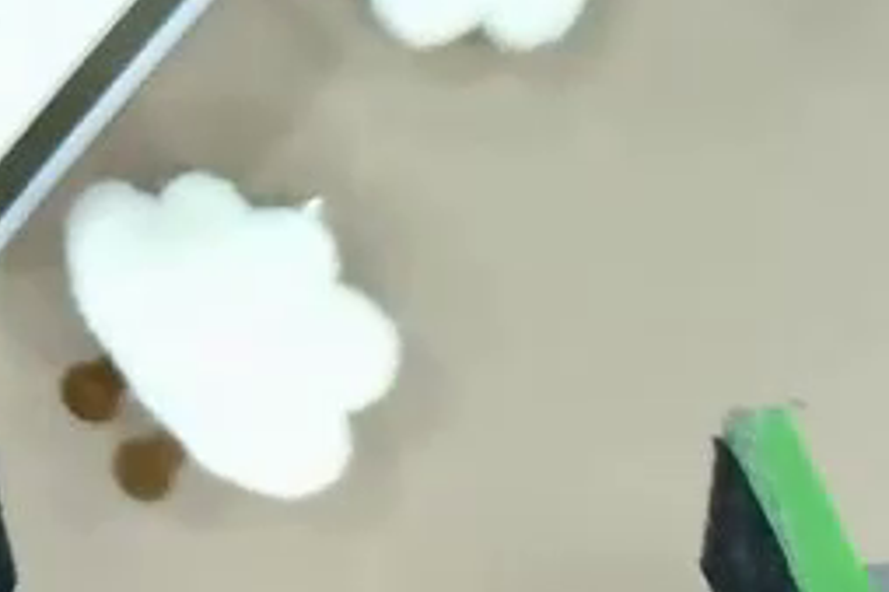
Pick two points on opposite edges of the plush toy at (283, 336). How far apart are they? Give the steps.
Actual span ≈ 8.6 cm
Edge pixels: (92, 336), (397, 336)
Span in the image = 397 - 92 = 305 px
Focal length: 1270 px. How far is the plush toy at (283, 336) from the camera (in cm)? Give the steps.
Distance = focal length × actual span / span in the image = 1270 × 8.6 / 305 = 35.8 cm
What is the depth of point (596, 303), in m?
0.389
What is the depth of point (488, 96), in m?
0.396
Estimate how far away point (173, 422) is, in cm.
34.2
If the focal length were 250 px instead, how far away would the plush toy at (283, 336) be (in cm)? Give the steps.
Distance = focal length × actual span / span in the image = 250 × 8.6 / 305 = 7.0 cm
